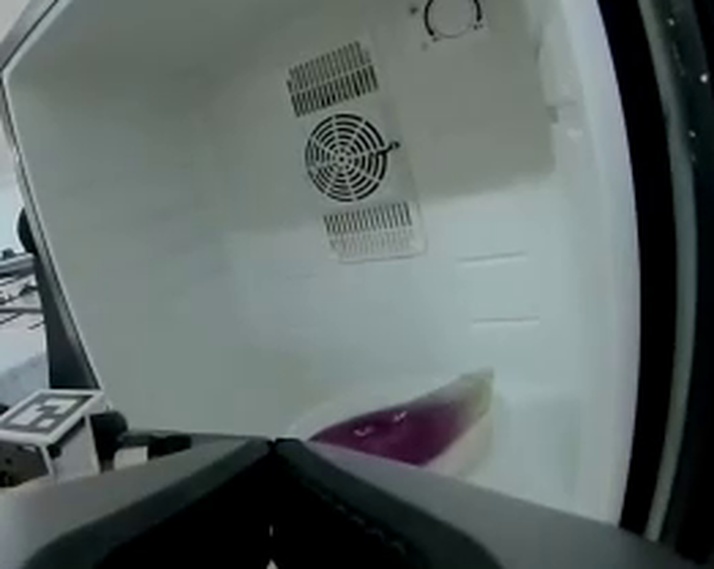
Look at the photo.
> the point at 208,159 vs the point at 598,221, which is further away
the point at 208,159
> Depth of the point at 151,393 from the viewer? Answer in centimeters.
37.9 centimeters
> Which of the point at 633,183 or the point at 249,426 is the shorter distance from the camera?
the point at 633,183
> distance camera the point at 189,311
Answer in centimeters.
43.4 centimeters
